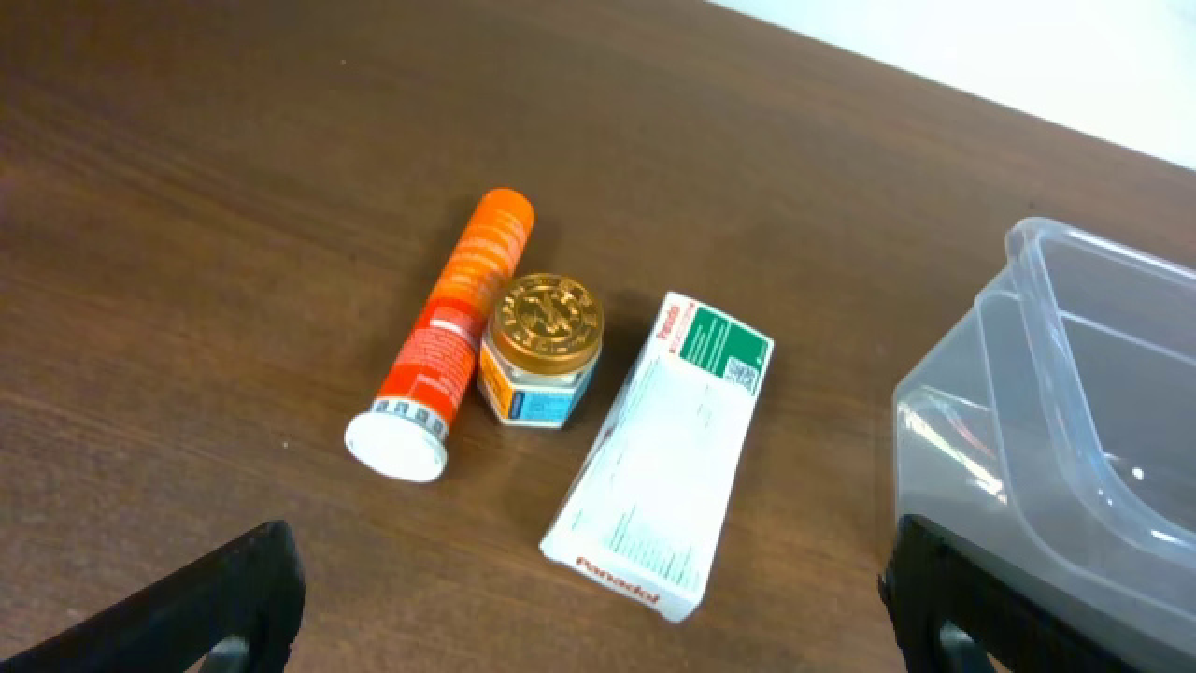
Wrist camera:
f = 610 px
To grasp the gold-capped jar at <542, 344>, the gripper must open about 3.8 centimetres.
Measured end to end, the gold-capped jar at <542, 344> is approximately 5.9 centimetres.
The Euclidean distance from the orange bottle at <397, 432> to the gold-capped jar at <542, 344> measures 5.5 centimetres.
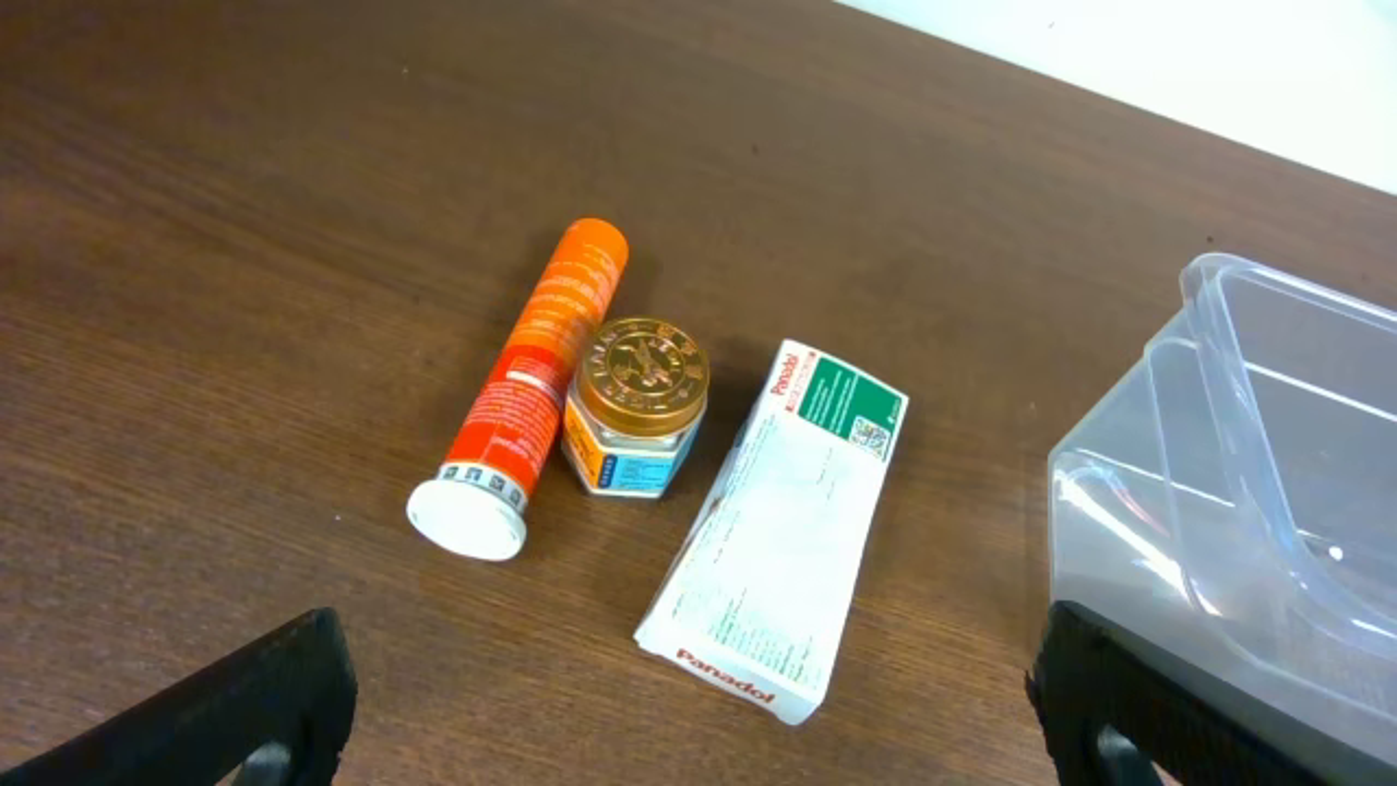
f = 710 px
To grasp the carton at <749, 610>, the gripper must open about 4.9 centimetres.
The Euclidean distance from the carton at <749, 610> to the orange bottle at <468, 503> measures 8.4 centimetres.
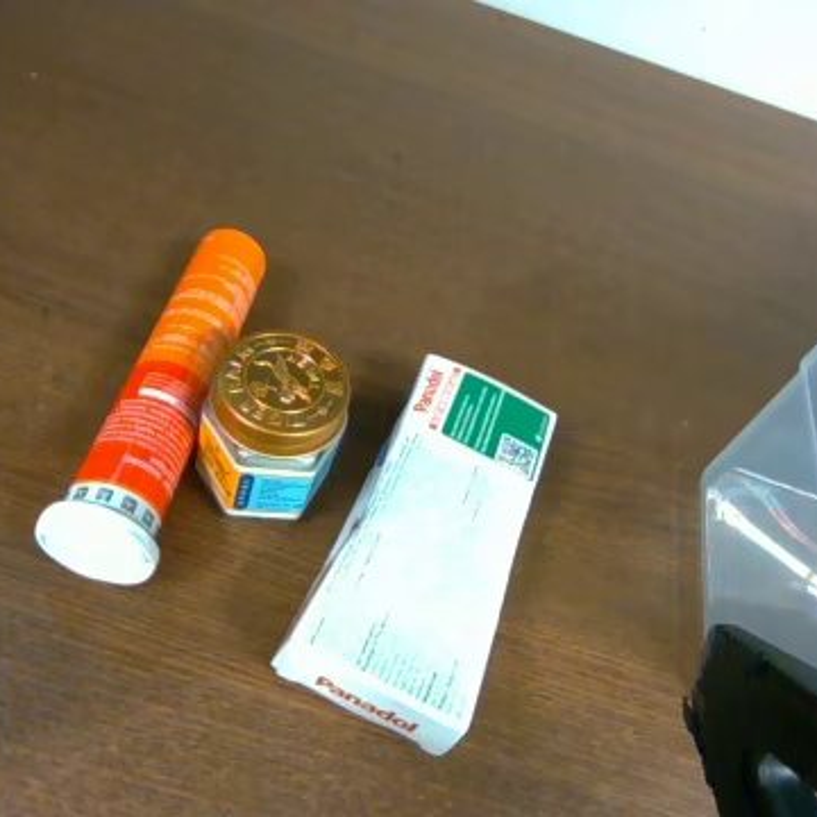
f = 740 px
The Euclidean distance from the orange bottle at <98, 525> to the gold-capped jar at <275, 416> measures 5.5 centimetres.
